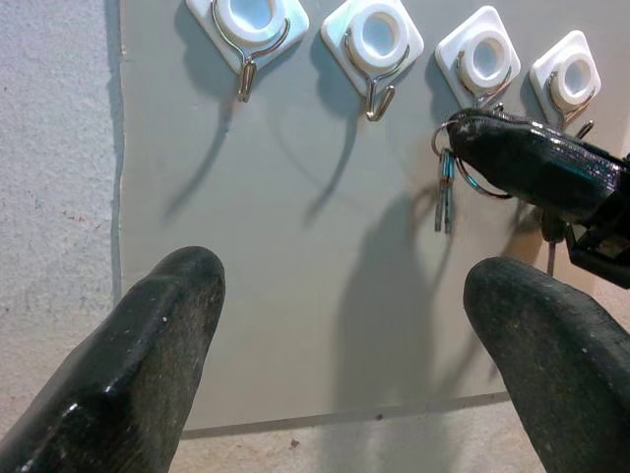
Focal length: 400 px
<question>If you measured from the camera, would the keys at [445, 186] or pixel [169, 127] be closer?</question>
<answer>pixel [169, 127]</answer>
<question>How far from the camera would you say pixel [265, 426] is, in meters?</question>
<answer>approximately 0.222 m</answer>
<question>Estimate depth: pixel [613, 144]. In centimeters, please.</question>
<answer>approximately 26.2 cm</answer>
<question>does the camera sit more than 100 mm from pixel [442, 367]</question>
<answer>yes</answer>
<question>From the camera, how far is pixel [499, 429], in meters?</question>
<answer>approximately 0.281 m</answer>
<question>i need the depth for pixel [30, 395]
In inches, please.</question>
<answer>approximately 7.2 in</answer>
